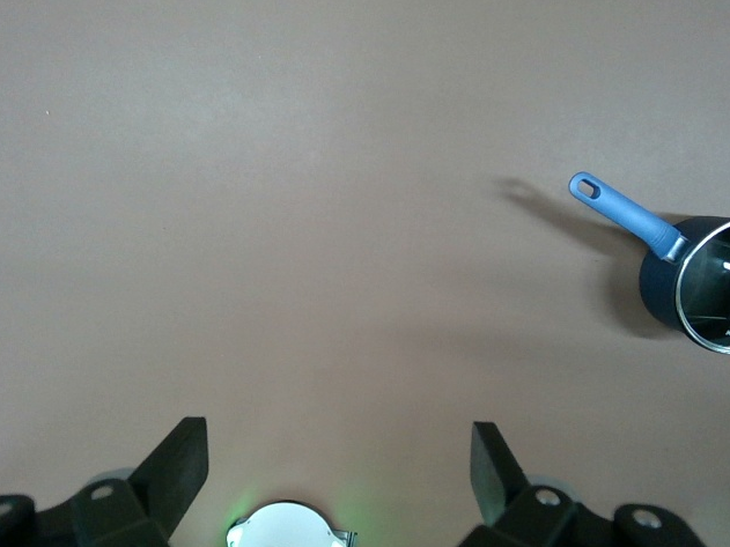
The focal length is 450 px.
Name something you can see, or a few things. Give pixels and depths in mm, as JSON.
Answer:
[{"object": "pot", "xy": [665, 298], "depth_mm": 557}]

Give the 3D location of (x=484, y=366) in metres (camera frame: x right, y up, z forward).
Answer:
(0.173, -0.134, 0.647)

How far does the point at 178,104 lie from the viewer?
1.921 feet

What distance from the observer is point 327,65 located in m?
0.572

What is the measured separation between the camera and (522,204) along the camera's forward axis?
60.0cm

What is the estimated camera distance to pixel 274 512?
684mm

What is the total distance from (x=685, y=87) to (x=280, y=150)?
52.7cm

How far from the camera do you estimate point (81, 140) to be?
0.597 m

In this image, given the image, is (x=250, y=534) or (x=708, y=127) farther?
(x=250, y=534)

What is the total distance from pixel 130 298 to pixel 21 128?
0.262 meters

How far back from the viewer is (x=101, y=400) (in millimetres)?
671

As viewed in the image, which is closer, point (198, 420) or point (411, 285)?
point (198, 420)

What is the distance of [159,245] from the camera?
0.623 m

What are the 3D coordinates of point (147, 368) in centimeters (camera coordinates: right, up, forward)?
(-32.1, -14.0, 65.9)

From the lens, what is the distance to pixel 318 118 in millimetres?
585

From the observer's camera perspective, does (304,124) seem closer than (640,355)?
Yes

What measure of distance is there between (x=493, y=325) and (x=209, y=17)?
1.809 feet

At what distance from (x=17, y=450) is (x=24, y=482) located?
0.185 ft
